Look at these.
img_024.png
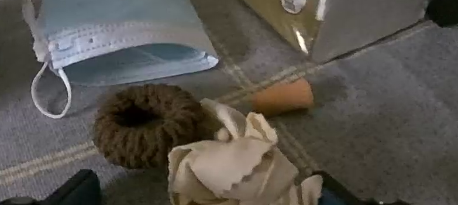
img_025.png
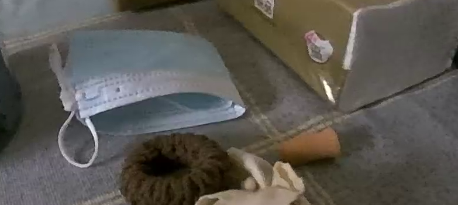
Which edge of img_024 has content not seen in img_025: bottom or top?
bottom

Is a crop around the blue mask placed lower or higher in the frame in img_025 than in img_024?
lower

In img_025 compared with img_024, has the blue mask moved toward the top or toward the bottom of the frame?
toward the bottom

